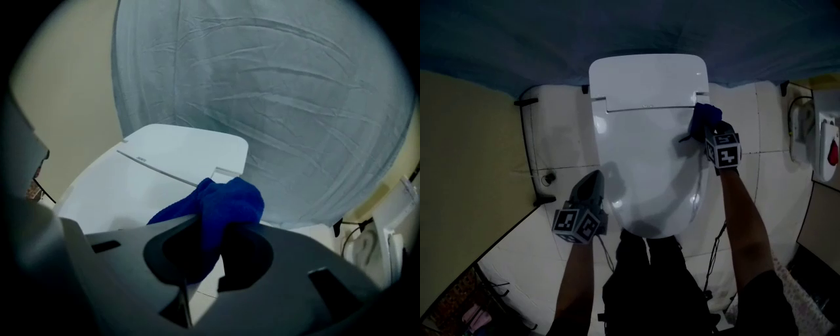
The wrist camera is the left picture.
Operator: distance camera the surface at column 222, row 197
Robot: About 3.9 inches.
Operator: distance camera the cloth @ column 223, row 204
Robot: About 3.7 inches.
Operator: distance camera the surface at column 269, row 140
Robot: About 12.1 inches.
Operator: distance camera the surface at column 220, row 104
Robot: About 12.2 inches.
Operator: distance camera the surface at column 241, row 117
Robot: About 12.0 inches.
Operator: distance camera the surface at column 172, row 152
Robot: About 8.6 inches.
